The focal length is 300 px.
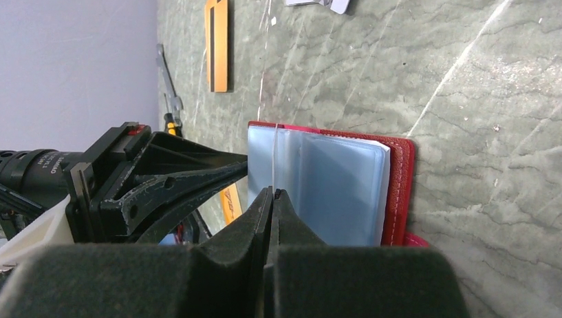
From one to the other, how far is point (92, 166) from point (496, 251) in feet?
0.644

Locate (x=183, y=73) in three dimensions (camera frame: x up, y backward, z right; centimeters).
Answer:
(13.2, -46.0, -15.0)

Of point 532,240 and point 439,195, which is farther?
point 439,195

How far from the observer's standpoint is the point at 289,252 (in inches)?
1.29

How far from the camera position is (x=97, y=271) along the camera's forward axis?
0.104 ft

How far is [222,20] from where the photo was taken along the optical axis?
0.285 metres

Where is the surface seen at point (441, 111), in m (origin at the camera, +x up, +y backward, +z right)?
(0.018, -0.113, 0.062)

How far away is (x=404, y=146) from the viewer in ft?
0.405

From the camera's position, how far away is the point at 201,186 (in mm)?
222

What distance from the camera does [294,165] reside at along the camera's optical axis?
18.1 centimetres

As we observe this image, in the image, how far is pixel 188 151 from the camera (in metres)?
0.245

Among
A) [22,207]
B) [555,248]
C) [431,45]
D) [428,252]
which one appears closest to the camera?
[428,252]

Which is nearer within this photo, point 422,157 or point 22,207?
point 422,157

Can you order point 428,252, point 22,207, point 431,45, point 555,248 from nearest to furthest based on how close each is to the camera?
point 428,252 → point 555,248 → point 431,45 → point 22,207

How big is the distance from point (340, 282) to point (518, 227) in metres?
0.094

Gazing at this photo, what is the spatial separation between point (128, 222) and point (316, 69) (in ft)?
0.449

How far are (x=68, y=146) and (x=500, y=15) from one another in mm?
774

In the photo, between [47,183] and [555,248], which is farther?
[47,183]

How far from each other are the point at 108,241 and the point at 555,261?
0.638ft

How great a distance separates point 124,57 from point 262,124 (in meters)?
0.552

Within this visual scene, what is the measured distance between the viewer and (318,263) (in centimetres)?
3.2

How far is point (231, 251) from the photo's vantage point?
73 millimetres

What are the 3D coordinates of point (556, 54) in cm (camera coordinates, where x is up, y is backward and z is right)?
(3.0, -8.2, 7.8)
